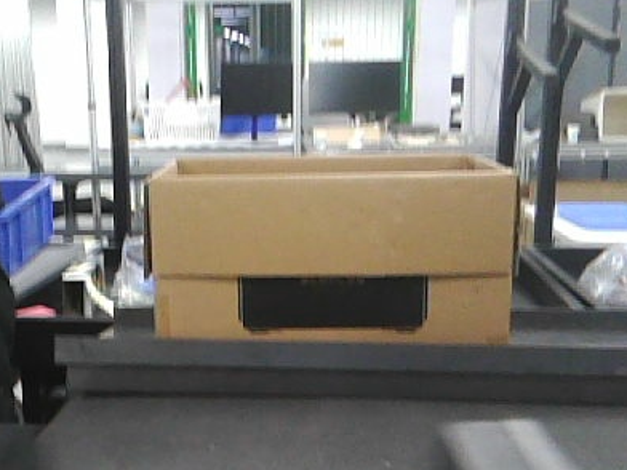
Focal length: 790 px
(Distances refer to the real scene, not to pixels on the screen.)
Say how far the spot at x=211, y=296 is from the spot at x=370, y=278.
About 0.202 m.
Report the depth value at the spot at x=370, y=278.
About 1.012 m.
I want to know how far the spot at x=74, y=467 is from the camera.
About 0.835 m.
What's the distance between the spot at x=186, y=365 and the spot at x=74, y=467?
About 0.206 m.
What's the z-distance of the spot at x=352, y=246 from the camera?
About 0.995 m.
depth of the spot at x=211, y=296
About 1.002 m.
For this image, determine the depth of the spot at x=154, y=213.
About 0.951 m.
